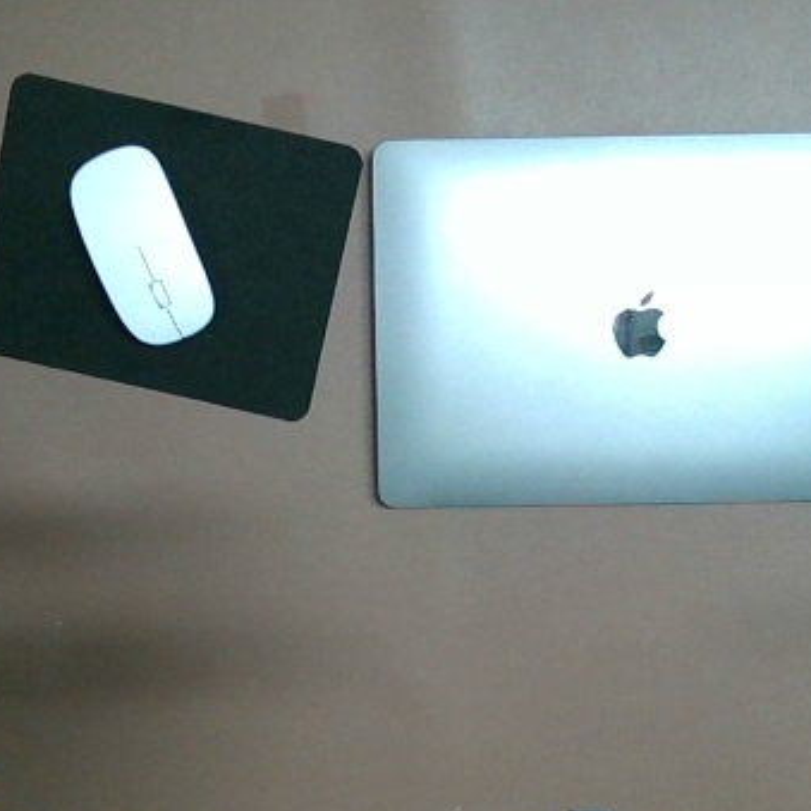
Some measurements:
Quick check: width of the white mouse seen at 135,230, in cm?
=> 6 cm
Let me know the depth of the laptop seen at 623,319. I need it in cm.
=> 54 cm
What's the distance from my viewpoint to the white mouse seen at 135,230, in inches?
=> 20 in
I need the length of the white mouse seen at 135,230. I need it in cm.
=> 11 cm
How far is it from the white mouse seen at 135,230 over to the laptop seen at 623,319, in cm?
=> 28 cm
